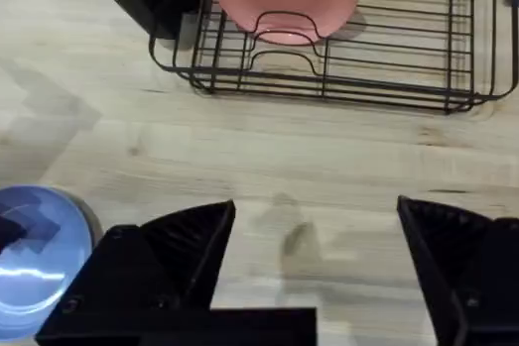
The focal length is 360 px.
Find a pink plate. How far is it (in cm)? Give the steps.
Position in the image: (248, 16)
Edges: (235, 22), (345, 22)
Size in the image = 345 - 235 = 110 px
Actual size ~ 14.1 cm
Depth = focal length * actual size / size in the image = 360 * 14.1 / 110 = 46.1 cm
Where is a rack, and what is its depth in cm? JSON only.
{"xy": [416, 55], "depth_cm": 49.7}
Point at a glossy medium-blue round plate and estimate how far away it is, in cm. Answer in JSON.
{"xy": [36, 266], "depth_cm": 43.7}
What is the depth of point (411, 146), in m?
0.471
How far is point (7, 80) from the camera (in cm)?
48.8
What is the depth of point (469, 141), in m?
0.472
